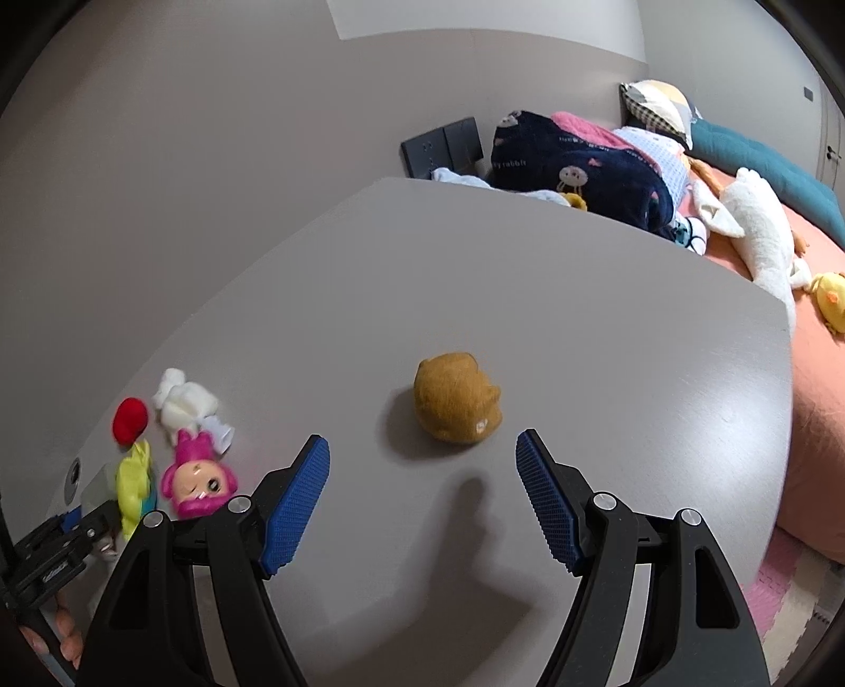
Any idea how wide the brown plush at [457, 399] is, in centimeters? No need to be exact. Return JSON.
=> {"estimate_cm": 4}
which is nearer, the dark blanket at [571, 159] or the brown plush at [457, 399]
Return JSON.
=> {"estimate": "brown plush"}
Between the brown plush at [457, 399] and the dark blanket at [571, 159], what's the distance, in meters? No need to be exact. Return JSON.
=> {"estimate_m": 0.44}
